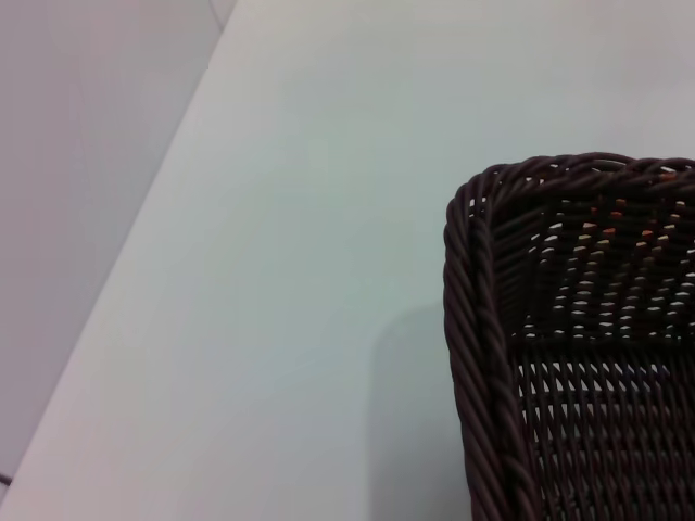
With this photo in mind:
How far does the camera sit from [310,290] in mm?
453

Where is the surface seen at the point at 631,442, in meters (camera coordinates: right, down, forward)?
(0.148, 0.091, 0.339)

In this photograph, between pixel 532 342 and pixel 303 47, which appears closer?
pixel 532 342

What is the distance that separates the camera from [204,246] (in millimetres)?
491

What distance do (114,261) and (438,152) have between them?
25.7 cm

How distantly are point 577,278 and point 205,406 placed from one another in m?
0.232

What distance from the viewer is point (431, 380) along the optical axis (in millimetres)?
403

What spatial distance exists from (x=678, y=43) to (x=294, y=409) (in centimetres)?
42.5

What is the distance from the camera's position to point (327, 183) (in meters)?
0.508

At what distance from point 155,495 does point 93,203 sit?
0.204 m

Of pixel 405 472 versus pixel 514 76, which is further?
pixel 514 76

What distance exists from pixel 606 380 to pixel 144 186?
36.3 centimetres

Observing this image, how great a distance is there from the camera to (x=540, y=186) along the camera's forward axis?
0.293 meters

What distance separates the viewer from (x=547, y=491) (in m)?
0.327

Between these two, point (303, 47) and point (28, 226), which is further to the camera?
point (303, 47)

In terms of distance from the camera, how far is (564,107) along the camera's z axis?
51.5 centimetres

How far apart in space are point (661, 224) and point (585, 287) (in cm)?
4.9

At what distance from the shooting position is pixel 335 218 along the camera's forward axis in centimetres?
48.7

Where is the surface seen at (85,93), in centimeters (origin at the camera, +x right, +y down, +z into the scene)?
(-17.1, -11.4, 44.8)

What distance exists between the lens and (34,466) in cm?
40.6

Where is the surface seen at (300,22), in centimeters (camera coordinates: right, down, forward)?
(-3.8, -23.2, 64.0)
